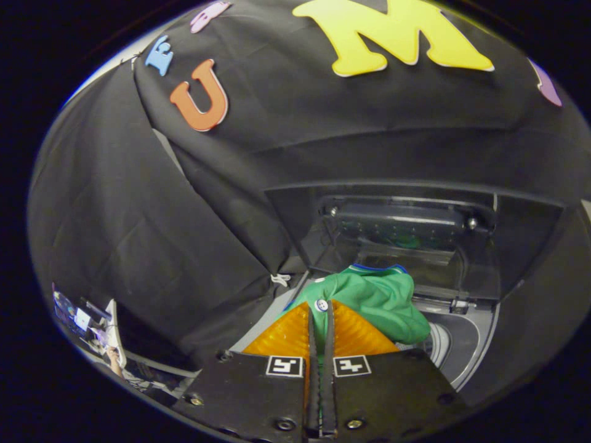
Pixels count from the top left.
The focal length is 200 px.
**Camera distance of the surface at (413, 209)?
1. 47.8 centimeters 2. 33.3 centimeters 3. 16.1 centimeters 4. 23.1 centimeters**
3. 16.1 centimeters

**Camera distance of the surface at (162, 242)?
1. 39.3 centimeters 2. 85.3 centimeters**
2. 85.3 centimeters

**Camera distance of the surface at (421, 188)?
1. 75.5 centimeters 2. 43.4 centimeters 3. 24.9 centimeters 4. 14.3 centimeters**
4. 14.3 centimeters

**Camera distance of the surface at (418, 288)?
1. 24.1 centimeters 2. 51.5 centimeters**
1. 24.1 centimeters

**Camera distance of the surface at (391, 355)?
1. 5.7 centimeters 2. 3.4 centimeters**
1. 5.7 centimeters

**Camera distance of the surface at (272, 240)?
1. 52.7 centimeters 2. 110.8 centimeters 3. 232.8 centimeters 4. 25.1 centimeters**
2. 110.8 centimeters

